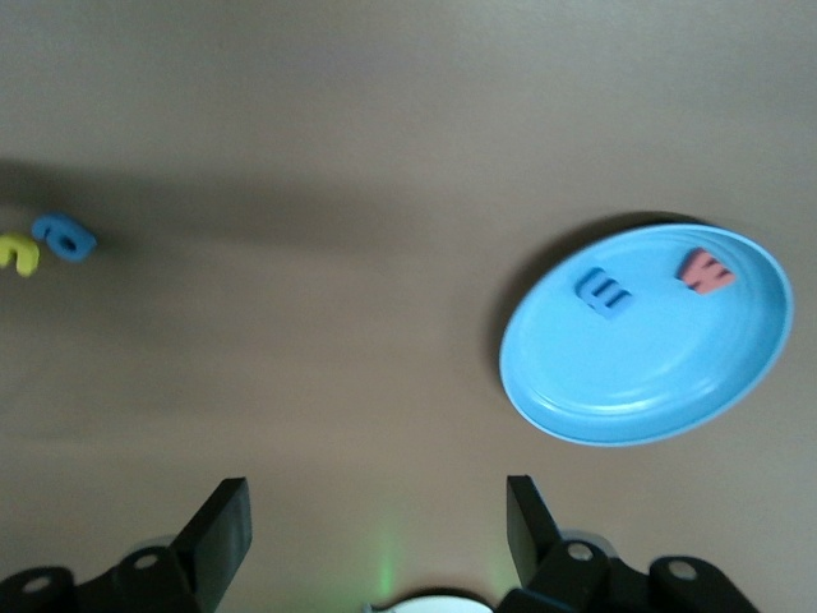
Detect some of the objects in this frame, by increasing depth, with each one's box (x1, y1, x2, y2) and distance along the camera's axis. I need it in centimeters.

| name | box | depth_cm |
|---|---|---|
| yellow letter | [0, 232, 40, 277] | 32.0 |
| blue letter | [32, 213, 97, 263] | 32.2 |
| red letter | [680, 248, 737, 295] | 32.3 |
| blue letter | [577, 268, 633, 319] | 33.7 |
| blue oval plate | [500, 223, 794, 446] | 36.4 |

